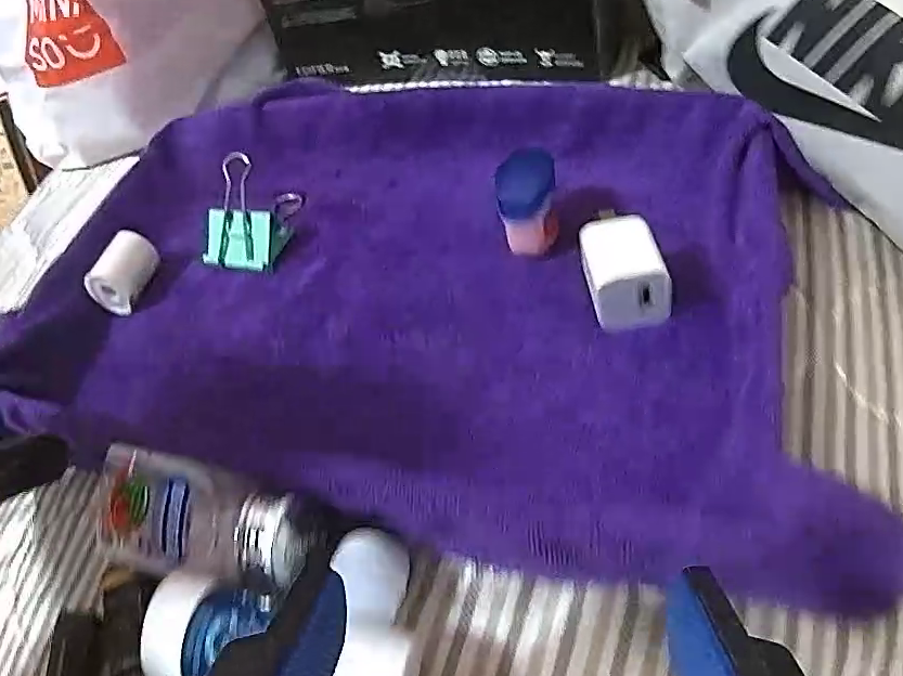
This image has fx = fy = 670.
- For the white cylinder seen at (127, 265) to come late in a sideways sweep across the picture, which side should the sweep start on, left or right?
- right
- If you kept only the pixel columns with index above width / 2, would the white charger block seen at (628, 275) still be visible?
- yes
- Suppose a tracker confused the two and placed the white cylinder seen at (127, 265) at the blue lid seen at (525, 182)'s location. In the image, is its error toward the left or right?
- right
